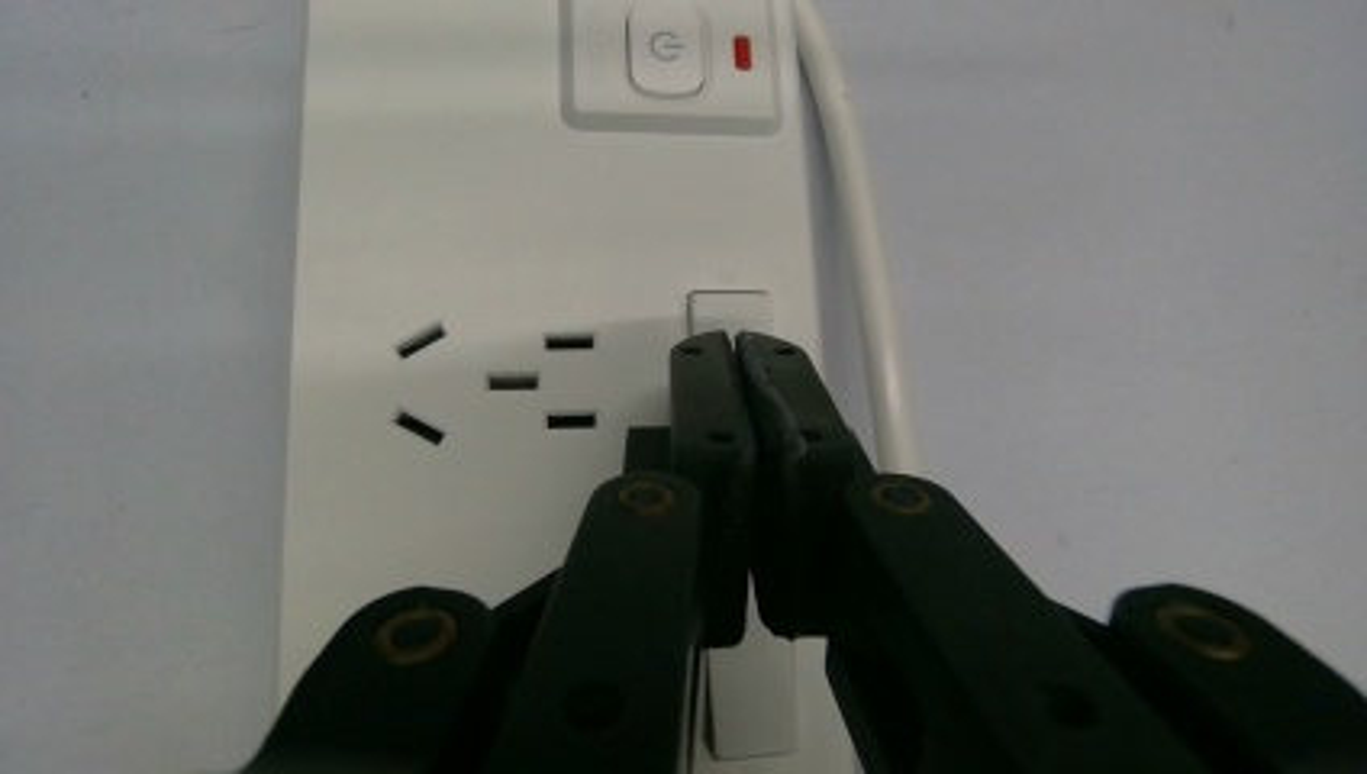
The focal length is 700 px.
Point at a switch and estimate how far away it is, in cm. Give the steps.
Pixel: (665, 33)
Endpoints: (630, 49), (701, 49)
Apparent span = 701 − 630 = 71 px
True span ≈ 1.2 cm
Depth = focal length × true span / apparent span = 700 × 1.2 / 71 = 11.8 cm
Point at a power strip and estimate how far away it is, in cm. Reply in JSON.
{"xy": [556, 217], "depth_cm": 11.6}
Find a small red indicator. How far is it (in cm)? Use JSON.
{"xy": [743, 56], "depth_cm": 12.4}
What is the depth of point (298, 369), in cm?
10.7
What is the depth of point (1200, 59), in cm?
17.1
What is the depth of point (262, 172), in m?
0.135
